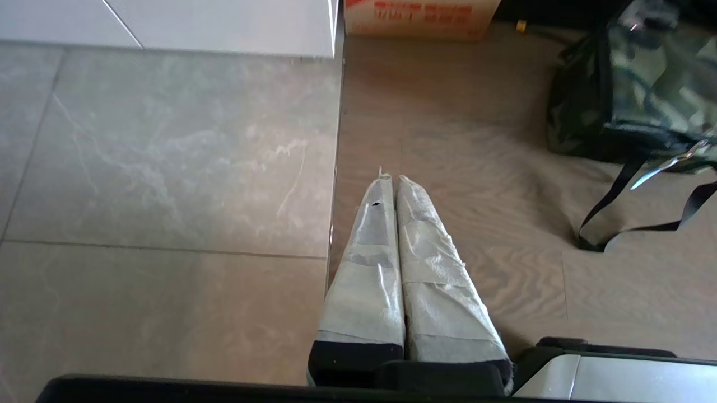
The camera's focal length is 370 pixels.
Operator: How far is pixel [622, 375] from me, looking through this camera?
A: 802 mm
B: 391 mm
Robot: B
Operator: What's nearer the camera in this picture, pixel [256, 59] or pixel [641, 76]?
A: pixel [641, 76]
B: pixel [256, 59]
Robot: A
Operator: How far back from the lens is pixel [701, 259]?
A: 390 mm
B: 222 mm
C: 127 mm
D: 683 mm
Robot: D
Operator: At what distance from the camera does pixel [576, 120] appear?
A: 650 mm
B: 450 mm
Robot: A
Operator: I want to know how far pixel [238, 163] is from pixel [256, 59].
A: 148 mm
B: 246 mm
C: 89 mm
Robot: B
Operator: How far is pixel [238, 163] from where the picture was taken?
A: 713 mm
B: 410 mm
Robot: A
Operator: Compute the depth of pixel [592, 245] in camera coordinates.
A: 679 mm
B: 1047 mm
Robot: A
